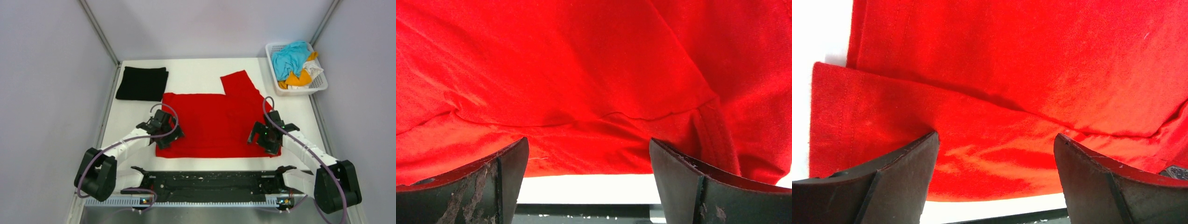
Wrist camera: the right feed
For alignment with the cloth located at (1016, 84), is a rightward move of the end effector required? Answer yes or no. Yes.
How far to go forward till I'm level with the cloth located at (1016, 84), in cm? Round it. Something like 3 cm.
